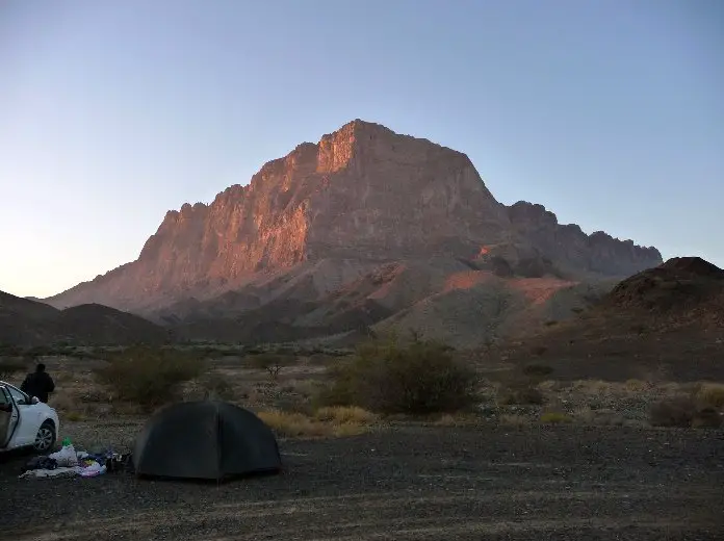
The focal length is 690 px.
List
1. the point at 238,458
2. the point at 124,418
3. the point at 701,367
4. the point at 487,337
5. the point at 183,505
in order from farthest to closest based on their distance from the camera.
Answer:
the point at 487,337
the point at 701,367
the point at 124,418
the point at 238,458
the point at 183,505

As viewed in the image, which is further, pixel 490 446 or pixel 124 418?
pixel 124 418

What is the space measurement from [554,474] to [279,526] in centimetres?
550

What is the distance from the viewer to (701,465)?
12.6 metres

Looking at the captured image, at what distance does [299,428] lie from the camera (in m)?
17.8

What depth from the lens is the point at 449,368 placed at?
2147cm

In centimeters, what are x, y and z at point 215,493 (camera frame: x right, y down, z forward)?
(-215, 328, 1018)

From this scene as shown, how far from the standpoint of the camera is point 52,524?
329 inches

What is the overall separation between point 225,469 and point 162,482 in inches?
40.5

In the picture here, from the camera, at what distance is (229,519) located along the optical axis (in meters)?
8.64

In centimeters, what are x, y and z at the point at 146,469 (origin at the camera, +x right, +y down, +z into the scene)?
(-347, 320, 1112)

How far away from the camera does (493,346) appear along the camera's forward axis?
62.7m

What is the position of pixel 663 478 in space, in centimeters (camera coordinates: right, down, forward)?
(499, 344, 1147)

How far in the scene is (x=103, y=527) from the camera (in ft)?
27.1

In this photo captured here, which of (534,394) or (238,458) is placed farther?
(534,394)

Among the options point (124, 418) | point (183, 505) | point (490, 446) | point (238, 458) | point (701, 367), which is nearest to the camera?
point (183, 505)

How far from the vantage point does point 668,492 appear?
10281 millimetres

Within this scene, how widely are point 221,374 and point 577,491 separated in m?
39.0

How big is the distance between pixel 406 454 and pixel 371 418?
21.5ft

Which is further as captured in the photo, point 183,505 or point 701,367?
point 701,367

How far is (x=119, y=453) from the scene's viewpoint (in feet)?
45.4

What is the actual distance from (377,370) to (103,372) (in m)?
11.9

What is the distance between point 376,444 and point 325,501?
18.6 feet
